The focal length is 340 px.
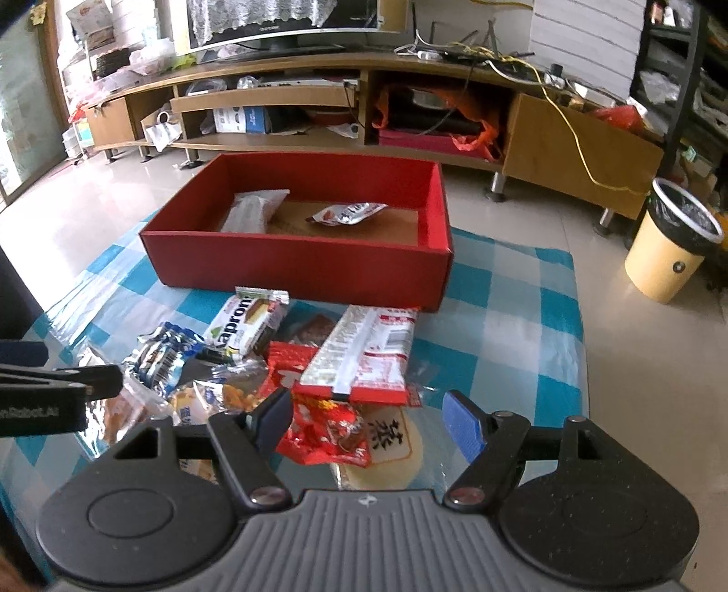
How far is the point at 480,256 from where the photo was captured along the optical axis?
1.169 ft

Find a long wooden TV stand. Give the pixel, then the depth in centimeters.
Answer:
[319, 90], 74.2 centimeters

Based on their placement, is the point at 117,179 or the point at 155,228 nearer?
the point at 155,228

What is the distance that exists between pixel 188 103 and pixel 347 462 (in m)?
1.221

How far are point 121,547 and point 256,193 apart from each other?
0.402 metres

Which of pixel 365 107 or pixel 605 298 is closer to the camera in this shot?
pixel 605 298

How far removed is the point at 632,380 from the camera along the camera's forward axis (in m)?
0.547

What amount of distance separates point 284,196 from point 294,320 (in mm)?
177

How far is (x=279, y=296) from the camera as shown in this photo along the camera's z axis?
27.4 centimetres

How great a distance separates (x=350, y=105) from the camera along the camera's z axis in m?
0.742

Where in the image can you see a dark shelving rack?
(687,68)

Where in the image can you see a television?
[281,17]

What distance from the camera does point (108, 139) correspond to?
1.130 m

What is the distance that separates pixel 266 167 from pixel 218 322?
23.0 centimetres

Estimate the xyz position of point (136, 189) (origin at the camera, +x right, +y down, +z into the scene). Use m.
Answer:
(-0.920, -0.513, 1.056)

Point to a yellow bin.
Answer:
(668,246)

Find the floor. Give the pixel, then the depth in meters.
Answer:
(90, 213), 0.980 meters

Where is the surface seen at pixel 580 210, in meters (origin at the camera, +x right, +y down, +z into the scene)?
(0.728, -0.366, 0.953)

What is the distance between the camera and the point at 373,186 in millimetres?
396

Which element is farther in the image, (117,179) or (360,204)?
(117,179)

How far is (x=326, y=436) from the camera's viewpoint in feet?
0.549

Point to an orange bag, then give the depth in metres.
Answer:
(460, 113), 0.808 metres

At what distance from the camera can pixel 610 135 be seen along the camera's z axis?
58.2 cm
